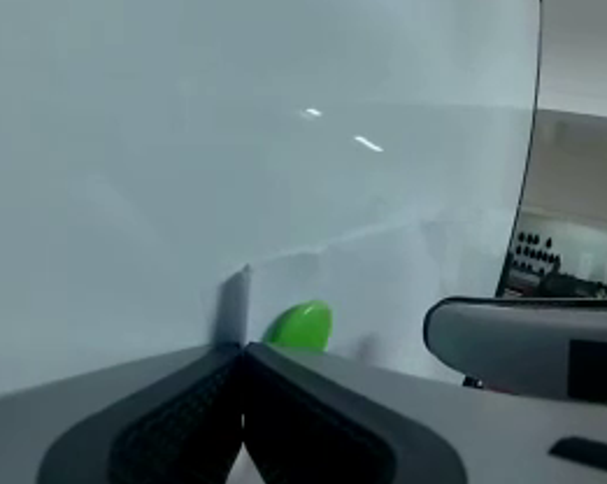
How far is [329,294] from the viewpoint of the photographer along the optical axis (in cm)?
15.1

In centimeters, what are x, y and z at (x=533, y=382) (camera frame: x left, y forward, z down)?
(-7.3, 10.3, 4.6)

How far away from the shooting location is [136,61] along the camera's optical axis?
7.2cm

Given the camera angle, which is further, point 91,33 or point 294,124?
point 294,124

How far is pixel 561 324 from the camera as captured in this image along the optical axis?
0.320ft

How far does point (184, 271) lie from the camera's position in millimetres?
110

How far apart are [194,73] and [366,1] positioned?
0.269 ft

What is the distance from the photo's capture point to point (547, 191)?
5108 mm

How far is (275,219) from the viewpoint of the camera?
0.12 m

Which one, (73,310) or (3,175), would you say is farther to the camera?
(73,310)

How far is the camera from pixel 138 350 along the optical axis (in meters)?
0.10

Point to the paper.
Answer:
(368, 273)

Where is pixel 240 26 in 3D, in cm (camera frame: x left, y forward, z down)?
(1.7, 8.4, -6.0)

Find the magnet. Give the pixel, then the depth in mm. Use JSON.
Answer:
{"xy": [301, 326], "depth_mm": 138}

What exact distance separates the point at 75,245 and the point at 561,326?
0.13 meters

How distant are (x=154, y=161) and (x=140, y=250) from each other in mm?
26

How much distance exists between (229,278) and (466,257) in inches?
11.49

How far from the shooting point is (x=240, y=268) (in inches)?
4.68
